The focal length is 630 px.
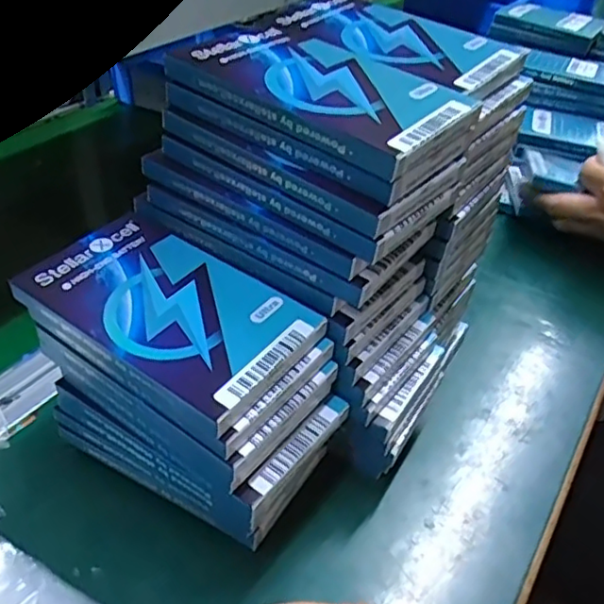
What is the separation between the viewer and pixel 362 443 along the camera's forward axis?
0.342 metres

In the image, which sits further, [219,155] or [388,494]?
[388,494]

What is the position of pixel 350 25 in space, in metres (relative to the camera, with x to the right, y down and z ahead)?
(0.027, -0.155, 0.351)

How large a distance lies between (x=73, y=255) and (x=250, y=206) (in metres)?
0.094

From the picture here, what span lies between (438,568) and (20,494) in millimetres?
235

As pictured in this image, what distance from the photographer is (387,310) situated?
0.328 metres

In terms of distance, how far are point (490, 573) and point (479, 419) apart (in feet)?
0.358

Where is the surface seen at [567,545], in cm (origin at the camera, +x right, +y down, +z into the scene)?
(26.1, 23.9, 61.6)

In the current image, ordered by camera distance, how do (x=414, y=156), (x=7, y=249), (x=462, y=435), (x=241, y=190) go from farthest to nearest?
(x=7, y=249), (x=462, y=435), (x=241, y=190), (x=414, y=156)

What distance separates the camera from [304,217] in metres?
0.284

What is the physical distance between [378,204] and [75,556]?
23.7cm

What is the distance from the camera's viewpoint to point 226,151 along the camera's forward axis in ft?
0.987

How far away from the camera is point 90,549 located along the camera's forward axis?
0.329 metres

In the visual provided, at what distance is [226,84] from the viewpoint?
287 mm

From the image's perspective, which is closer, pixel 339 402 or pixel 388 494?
pixel 339 402

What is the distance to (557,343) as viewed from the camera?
1.579 ft

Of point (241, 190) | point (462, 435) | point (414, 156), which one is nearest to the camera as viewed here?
point (414, 156)

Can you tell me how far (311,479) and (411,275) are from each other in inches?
5.29

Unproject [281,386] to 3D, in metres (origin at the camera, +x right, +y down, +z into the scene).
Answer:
(-0.009, 0.038, 0.279)

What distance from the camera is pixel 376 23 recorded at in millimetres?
357

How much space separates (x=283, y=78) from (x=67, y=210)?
0.723m

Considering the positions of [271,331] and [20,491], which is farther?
[20,491]

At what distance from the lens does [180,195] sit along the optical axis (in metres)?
0.323
